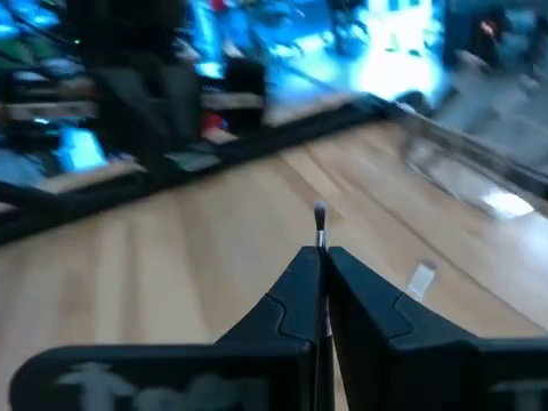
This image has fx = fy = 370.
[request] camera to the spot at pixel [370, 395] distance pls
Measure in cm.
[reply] 6.9 centimeters
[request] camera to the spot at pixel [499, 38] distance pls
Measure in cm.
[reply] 279.8 centimeters
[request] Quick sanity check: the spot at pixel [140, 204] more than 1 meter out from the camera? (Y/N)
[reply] N
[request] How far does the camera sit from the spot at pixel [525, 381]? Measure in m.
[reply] 0.034 meters
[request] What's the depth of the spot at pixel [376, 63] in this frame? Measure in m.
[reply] 3.598 meters
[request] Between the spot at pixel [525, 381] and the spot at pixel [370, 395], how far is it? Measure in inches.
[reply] 1.6 inches
